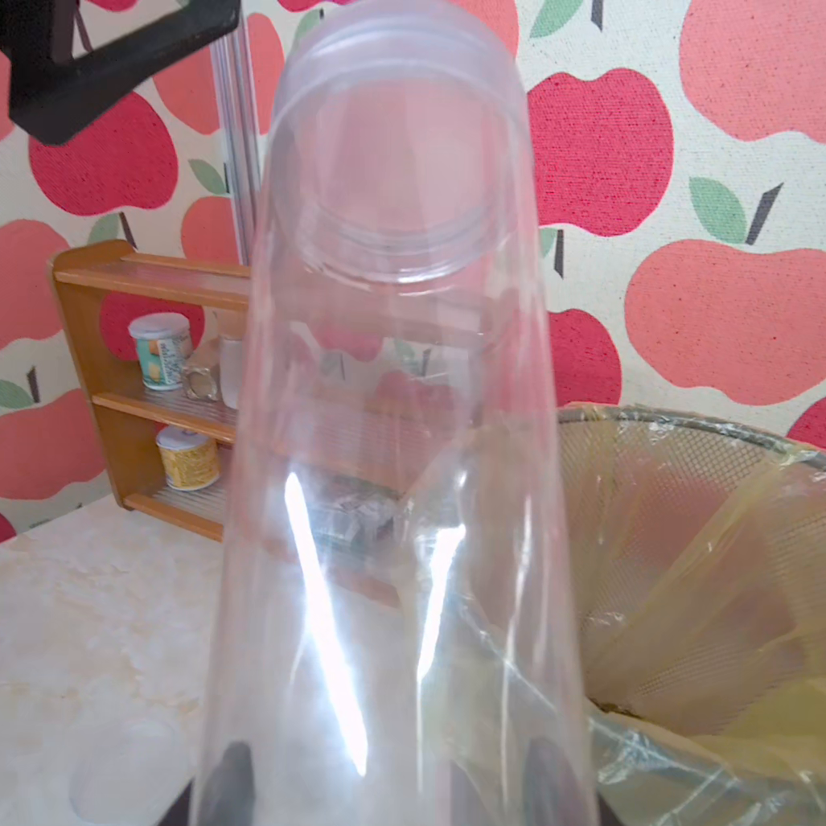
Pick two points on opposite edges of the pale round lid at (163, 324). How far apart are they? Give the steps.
Real size ~ 7.1 cm
Opposite edges: (128, 327), (188, 322)
Apparent size = sqrt((188 - 128)**2 + (327 - 322)**2) = 60 px
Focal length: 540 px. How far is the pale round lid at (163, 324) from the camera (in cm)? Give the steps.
Depth = focal length * real size / apparent size = 540 * 7.1 / 60 = 63.9 cm
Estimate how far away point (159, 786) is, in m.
0.31
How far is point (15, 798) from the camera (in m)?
0.42
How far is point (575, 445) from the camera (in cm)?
35.0
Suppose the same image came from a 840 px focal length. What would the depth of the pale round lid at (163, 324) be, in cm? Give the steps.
Depth = focal length * real size / apparent size = 840 * 7.1 / 60 = 99.4 cm
